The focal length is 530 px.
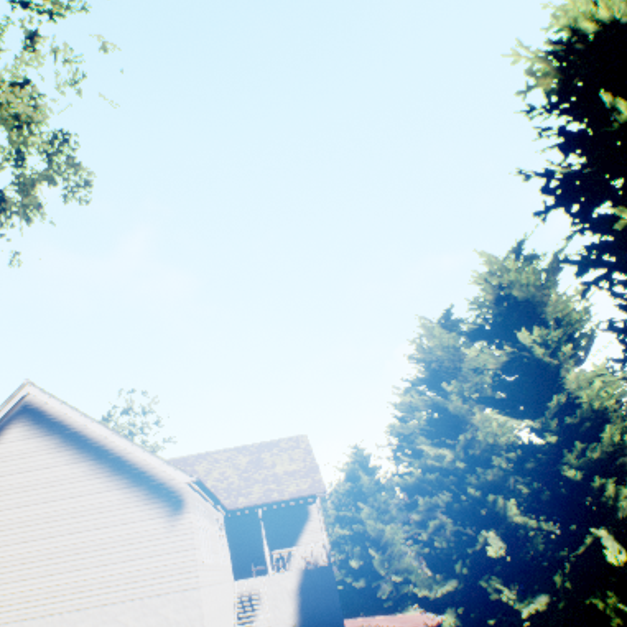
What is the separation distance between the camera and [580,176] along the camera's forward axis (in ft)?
27.5

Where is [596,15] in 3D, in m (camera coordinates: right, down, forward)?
(4.15, -4.34, 8.98)

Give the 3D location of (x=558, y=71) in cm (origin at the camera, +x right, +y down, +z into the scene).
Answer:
(375, -367, 921)

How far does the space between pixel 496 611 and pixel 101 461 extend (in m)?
13.0

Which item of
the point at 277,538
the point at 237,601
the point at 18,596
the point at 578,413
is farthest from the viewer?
the point at 277,538

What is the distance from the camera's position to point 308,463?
2923 cm

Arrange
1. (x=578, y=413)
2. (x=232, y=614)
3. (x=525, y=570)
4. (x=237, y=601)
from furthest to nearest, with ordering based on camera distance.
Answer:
(x=237, y=601) → (x=232, y=614) → (x=525, y=570) → (x=578, y=413)

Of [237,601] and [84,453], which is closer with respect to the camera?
[84,453]

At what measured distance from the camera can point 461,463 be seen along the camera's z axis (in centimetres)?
1613

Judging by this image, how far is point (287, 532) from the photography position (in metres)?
27.7

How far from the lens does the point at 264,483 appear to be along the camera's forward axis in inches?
1088

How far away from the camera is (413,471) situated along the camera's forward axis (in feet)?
71.0

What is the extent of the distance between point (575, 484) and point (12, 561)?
1629 centimetres

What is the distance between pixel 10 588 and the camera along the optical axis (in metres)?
14.9

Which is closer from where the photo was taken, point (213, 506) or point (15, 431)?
point (15, 431)

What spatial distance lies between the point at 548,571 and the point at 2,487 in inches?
645

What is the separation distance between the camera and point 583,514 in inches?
433

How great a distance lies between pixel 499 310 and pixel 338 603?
17.9 metres

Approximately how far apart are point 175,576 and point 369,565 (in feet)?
80.0

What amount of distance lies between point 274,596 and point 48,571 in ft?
40.2

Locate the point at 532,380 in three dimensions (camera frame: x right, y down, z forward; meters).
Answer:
(4.92, 1.65, 12.48)

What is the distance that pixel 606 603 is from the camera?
31.0 feet
